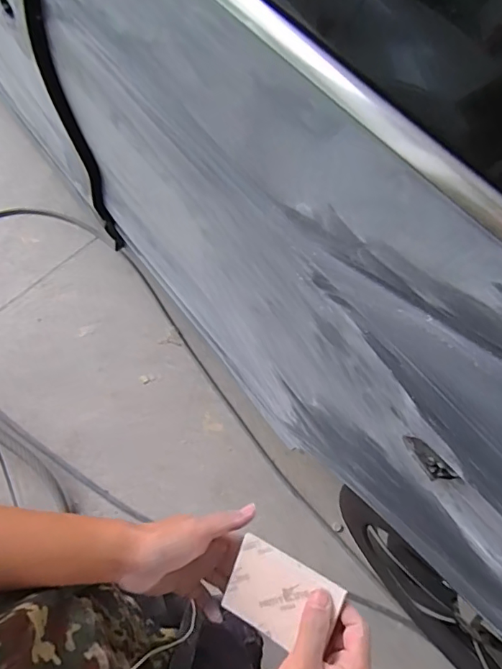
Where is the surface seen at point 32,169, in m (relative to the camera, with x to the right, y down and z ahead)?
(-0.682, -0.516, 1.521)

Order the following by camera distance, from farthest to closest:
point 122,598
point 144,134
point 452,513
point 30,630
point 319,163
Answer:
point 144,134
point 122,598
point 452,513
point 319,163
point 30,630

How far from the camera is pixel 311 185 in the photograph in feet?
1.474

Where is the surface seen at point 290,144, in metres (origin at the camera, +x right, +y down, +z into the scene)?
(0.038, -0.179, 0.458)

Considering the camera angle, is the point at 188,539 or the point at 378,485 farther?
the point at 378,485

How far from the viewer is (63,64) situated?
0.684m

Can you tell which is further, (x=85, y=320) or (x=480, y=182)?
(x=85, y=320)

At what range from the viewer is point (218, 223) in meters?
0.590

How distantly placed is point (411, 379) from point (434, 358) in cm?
3.1

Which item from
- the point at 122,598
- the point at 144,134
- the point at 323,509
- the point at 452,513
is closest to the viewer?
the point at 452,513

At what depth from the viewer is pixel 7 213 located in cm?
151.1

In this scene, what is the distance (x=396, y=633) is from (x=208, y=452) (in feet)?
2.159

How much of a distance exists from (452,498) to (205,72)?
490 millimetres

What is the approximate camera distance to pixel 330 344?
521 millimetres

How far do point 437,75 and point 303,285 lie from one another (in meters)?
1.350

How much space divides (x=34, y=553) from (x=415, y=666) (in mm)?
1163

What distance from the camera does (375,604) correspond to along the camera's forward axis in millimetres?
1263

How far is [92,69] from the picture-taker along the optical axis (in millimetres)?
608

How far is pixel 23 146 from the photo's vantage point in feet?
5.071

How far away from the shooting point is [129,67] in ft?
1.860

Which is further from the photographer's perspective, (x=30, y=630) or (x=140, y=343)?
(x=140, y=343)

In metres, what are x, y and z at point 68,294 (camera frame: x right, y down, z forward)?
(-0.550, -0.120, 1.467)

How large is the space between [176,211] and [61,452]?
2.949 feet
